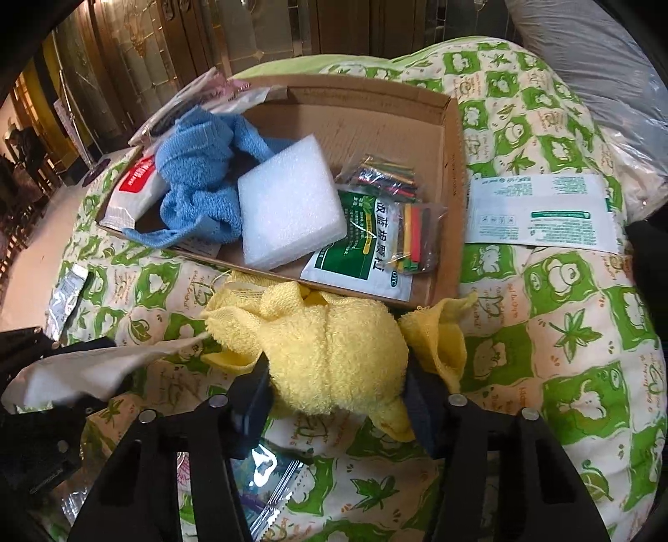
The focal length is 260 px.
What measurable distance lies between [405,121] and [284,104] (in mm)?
134

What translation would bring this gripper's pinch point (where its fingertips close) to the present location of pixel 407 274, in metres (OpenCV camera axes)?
(0.042, -0.043, 0.032)

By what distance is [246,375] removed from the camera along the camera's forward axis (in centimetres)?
9.1

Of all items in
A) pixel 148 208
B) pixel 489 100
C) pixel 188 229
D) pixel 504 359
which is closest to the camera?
pixel 504 359

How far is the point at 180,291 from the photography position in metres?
0.159

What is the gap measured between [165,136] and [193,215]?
8.1 centimetres

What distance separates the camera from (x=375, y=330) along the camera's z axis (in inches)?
4.00

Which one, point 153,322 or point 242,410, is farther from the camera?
point 153,322

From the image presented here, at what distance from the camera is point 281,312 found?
12.2cm

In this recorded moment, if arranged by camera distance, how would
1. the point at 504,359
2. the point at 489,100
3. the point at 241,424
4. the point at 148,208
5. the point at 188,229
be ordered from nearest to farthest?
the point at 241,424 < the point at 504,359 < the point at 188,229 < the point at 148,208 < the point at 489,100

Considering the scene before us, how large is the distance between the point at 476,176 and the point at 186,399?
0.919 ft

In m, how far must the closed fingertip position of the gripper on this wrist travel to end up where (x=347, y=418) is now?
0.037

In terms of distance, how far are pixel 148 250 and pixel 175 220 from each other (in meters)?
0.044

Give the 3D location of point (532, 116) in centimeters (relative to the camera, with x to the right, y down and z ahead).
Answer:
(18.1, -15.9, 15.3)

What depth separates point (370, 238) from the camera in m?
0.163

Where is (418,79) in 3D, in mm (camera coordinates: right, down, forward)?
(85, -222, 206)

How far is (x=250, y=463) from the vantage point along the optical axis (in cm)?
11.3

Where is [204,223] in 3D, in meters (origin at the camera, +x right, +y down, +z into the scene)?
(-0.086, -0.039, 0.147)

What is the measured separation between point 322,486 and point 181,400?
0.098 metres

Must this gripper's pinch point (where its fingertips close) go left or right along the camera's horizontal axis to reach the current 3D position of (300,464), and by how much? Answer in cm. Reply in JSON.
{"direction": "left", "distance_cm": 2.2}

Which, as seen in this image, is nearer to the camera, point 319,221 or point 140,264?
point 319,221

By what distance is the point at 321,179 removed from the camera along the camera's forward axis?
0.153 meters

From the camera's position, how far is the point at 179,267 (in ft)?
0.546

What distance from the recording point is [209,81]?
13.9cm

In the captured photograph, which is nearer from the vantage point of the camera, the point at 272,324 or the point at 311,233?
the point at 272,324

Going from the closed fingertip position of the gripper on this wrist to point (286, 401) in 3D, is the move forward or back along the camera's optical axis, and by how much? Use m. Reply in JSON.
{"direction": "back", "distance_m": 0.034}

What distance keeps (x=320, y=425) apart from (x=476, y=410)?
89mm
